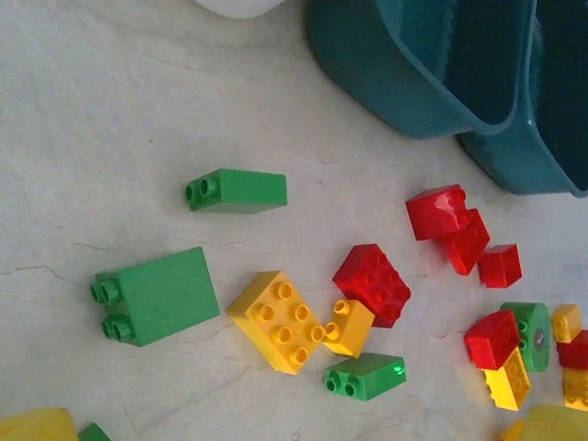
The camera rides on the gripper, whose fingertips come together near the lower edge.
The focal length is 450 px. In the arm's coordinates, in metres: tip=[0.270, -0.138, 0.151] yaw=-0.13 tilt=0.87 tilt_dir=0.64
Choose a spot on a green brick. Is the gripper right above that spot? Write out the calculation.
Green brick: at (154, 300)
Where the gripper would land: (99, 370)
Offset right in the picture ~ 0.010 m
Offset up in the picture ~ 0.030 m
Picture right, in the arm's axes = (cos(yaw), sin(yaw)) = (cos(-0.13), sin(-0.13)) = (0.992, -0.130)
Picture up, in the arm's axes = (-sin(yaw), cos(yaw)) = (0.130, 0.992)
Move = offset right * picture right + offset up * picture up = 0.010 * (0.992, -0.130) + 0.030 * (0.130, 0.992) = (0.014, 0.028) m
Goal = tip + move = (0.270, -0.138) + (0.014, 0.028) = (0.284, -0.110) m
Distance to move = sqrt(0.014**2 + 0.028**2) = 0.031 m
Lined up (within 0.02 m)? 0.031 >= 0.02, so no
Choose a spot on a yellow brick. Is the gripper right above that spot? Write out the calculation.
Yellow brick: at (271, 312)
Where the gripper would land: (99, 370)
Offset right in the picture ~ 0.075 m
Offset up in the picture ~ 0.025 m
Picture right, in the arm's axes = (cos(yaw), sin(yaw)) = (cos(-0.13), sin(-0.13)) = (0.992, -0.130)
Picture up, in the arm's axes = (-sin(yaw), cos(yaw)) = (0.130, 0.992)
Move = offset right * picture right + offset up * picture up = 0.075 * (0.992, -0.130) + 0.025 * (0.130, 0.992) = (0.078, 0.015) m
Goal = tip + move = (0.270, -0.138) + (0.078, 0.015) = (0.348, -0.123) m
Distance to move = sqrt(0.078**2 + 0.015**2) = 0.079 m
Lined up (within 0.02 m)? 0.079 >= 0.02, so no
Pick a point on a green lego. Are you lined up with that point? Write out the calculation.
Green lego: at (362, 379)
Where the gripper would land: (99, 370)
Offset right in the picture ~ 0.133 m
Offset up in the picture ~ -0.014 m
Picture right, in the arm's axes = (cos(yaw), sin(yaw)) = (cos(-0.13), sin(-0.13)) = (0.992, -0.130)
Picture up, in the arm's axes = (-sin(yaw), cos(yaw)) = (0.130, 0.992)
Move = offset right * picture right + offset up * picture up = 0.133 * (0.992, -0.130) + (-0.014) * (0.130, 0.992) = (0.130, -0.031) m
Goal = tip + move = (0.270, -0.138) + (0.130, -0.031) = (0.400, -0.169) m
Distance to move = sqrt(0.130**2 + (-0.031)**2) = 0.134 m
Lined up (within 0.02 m)? 0.134 >= 0.02, so no
